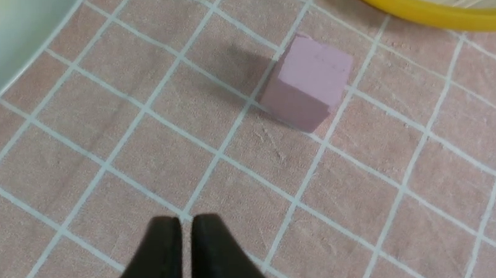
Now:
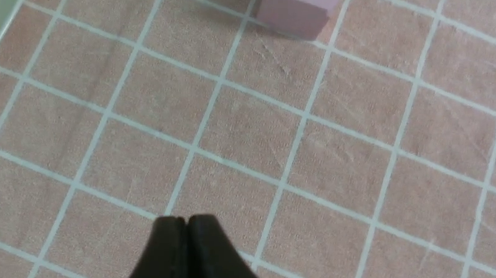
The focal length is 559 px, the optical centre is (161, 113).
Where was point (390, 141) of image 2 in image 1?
[373, 241]
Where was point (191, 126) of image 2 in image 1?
[185, 193]
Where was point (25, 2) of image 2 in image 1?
[46, 49]
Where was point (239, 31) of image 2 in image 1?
[243, 112]
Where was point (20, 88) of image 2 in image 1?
[25, 128]
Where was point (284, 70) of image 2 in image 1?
[280, 155]
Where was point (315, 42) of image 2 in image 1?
[311, 135]
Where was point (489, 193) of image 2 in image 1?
out of view
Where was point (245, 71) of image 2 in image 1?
[243, 150]
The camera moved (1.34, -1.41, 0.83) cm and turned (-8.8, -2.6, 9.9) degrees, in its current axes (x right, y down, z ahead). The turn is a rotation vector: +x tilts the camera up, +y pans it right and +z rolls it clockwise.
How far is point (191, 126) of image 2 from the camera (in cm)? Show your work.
In image 1: (185, 193)
Lens distortion: small
With the camera's turn undone = (185, 193) rotated by (8.8, 2.6, -9.9) degrees = (216, 100)
Shift in y = 100 − 126 = -26 px
Pixels from centre = 100 − 113 = -13 px
Depth = (focal length × move down − pixels from centre × move ahead) / shift = (559 × (-1.41) − (-13) × 0.83) / (-26) = (-788.19 − (-10.79)) / (-26) = -777.4 / (-26) = 29.9 cm
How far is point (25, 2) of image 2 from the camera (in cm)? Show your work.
In image 1: (46, 49)
Lens distortion: small
With the camera's turn undone = (46, 49) rotated by (8.8, 2.6, -9.9) degrees = (52, -20)
Shift in x = 52 − 25 = 27 px
Pixels from centre = 52 − 161 = -109 px
Depth = (focal length × move right − pixels from centre × move ahead) / shift = (559 × 1.34 − (-109) × 0.83) / 27 = (749.06 − (-90.47)) / 27 = 839.53 / 27 = 31.1 cm
